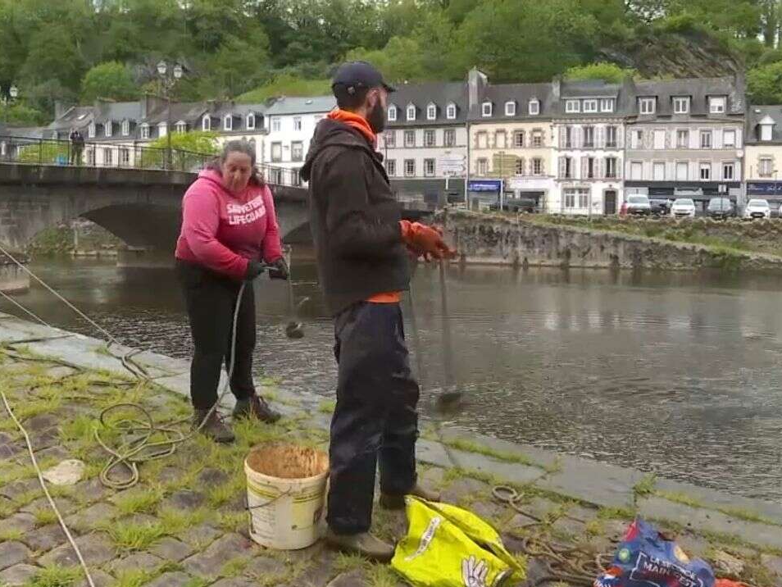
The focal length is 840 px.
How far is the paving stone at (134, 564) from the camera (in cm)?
333.4
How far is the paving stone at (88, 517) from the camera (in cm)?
375.2
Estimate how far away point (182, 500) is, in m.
3.99
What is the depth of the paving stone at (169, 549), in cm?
346.3
